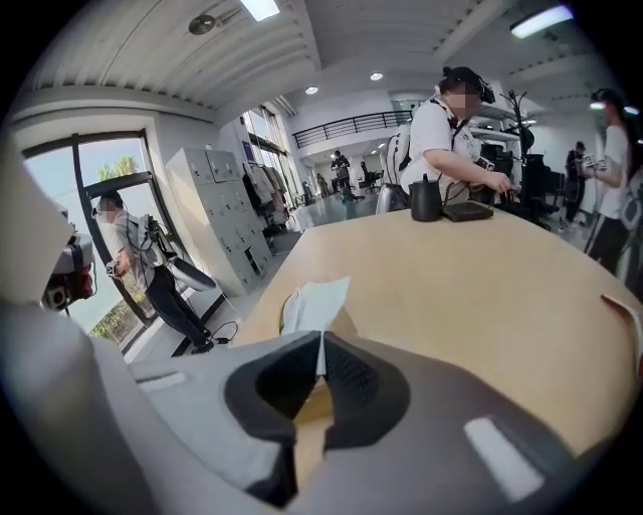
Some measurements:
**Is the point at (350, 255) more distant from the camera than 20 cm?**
Yep.

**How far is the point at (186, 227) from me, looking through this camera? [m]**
Maybe 1.415 m.

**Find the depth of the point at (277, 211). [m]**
Estimated at 3.057 m.

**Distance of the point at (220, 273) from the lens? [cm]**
It's 164.4 cm away.

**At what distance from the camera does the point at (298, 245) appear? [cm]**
Its depth is about 63.8 cm.

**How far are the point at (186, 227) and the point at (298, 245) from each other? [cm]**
roughly 172.0 cm

